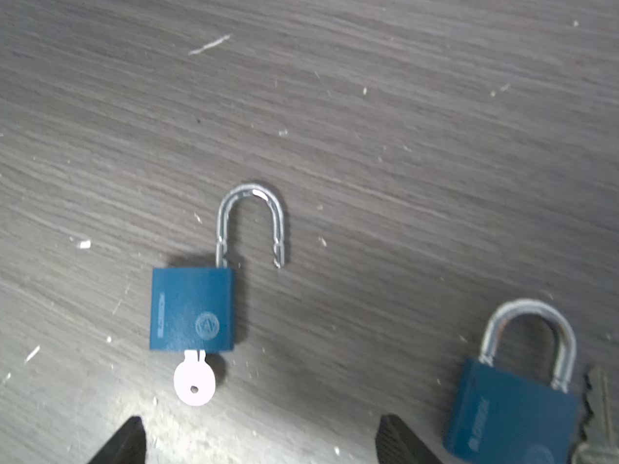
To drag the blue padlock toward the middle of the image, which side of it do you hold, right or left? right
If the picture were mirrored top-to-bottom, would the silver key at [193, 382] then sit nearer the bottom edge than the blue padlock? no
